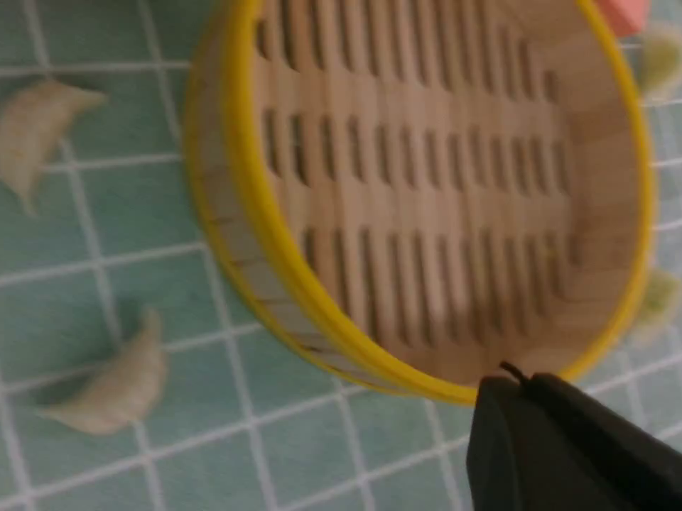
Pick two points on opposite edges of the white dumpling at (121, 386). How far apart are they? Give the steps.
Physical size ≈ 2.6 cm
Opposite edges: (104, 368), (147, 413)
Size in the image = √((147 − 104)² + (413 − 368)²) = 62 px
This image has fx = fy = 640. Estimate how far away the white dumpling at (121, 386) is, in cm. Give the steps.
Depth = focal length × physical size ÷ size in the image = 640 × 2.6 ÷ 62 = 26.8 cm
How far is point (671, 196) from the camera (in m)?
0.451
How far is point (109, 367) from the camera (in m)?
0.267
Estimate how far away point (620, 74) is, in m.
0.327
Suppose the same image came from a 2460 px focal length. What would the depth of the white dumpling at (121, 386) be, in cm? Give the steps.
Depth = focal length × physical size ÷ size in the image = 2460 × 2.6 ÷ 62 = 103.2 cm
